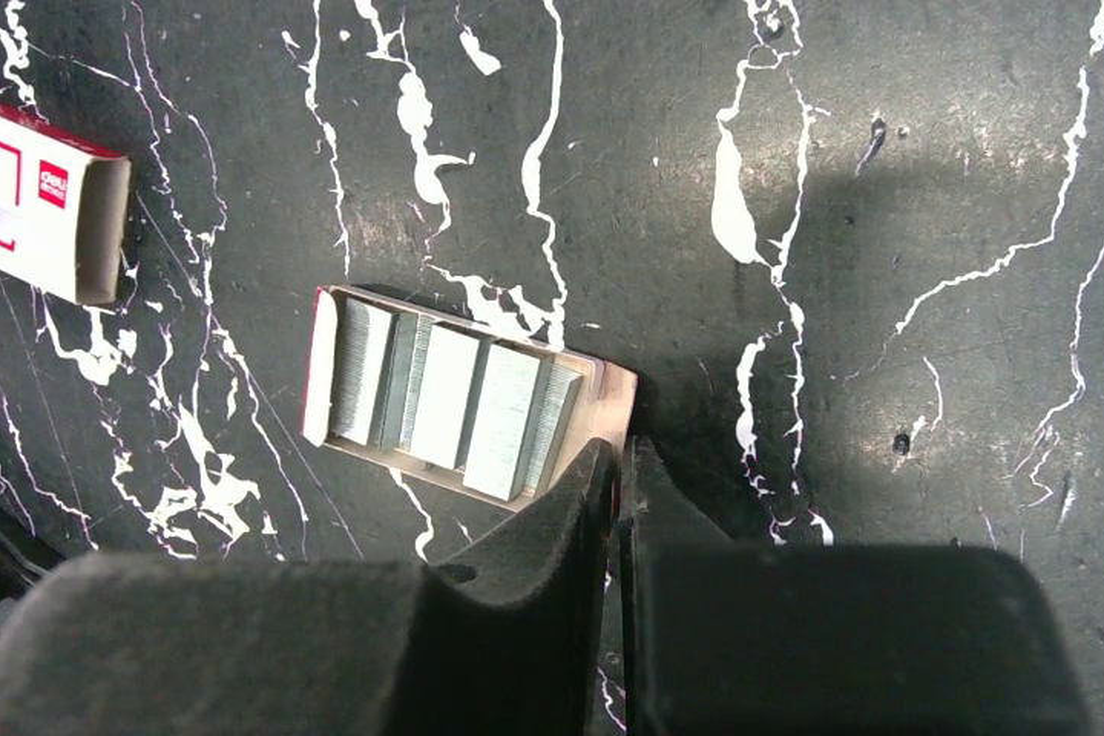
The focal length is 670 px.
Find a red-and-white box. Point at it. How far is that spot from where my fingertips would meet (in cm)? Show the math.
Where the fingertips would meet: pixel (614, 453), depth: about 14.9 cm
Red-and-white box: pixel (63, 177), depth: about 16.4 cm
Forward = object depth - fingertip depth = 16.4 - 14.9 = 1.5 cm
Right of the fingertips: about -13.8 cm
Down from the fingertips: about -6.7 cm
Distance = sqrt(forward^2 + right^2 + down^2) = sqrt(1.5^2 + (-13.8)^2 + (-6.7)^2) = 15.4 cm
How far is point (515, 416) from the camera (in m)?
0.148
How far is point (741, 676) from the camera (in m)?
0.031
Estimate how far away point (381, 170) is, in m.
0.154
